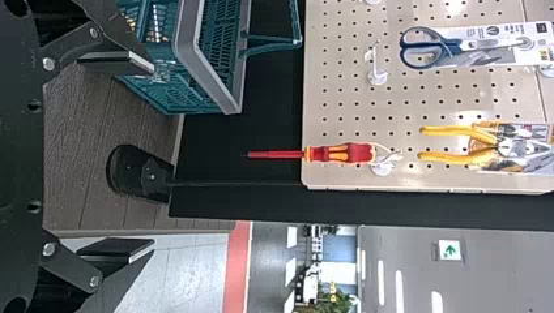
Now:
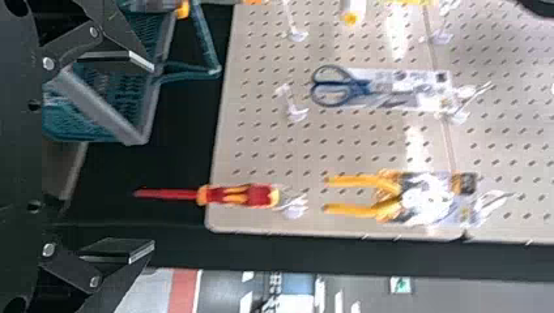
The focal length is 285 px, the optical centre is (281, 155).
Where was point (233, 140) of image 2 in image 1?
[318, 105]
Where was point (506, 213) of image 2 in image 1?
out of view
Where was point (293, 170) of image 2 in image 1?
[378, 130]
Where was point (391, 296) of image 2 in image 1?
[439, 263]
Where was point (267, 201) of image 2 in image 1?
[368, 157]
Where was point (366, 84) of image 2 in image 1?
[457, 42]
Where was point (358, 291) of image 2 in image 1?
[403, 258]
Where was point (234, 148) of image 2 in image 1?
[320, 112]
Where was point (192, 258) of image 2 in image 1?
[288, 213]
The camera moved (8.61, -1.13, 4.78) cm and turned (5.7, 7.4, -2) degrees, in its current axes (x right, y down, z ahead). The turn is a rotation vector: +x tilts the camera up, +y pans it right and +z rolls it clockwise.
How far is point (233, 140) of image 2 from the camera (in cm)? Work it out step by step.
Same point in image 1: (318, 105)
Lens distortion: small
With the camera's turn undone = (318, 105) rotated by (-5.7, -7.4, 2) degrees = (282, 135)
Disparity in x = 282 - 233 = 49 px
Pixels from centre = 282 - 281 = 1 px
Depth = (focal length * move right - pixels from centre * move ahead) / disparity = (285 * 8.61 - 1 * 4.78) / 49 = (2453.85 - 4.78) / 49 = 2449.07 / 49 = 50.0 cm
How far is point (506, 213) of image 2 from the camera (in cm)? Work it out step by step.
Same point in image 1: out of view, so can't triangulate
Estimated depth ~ 43.7 cm
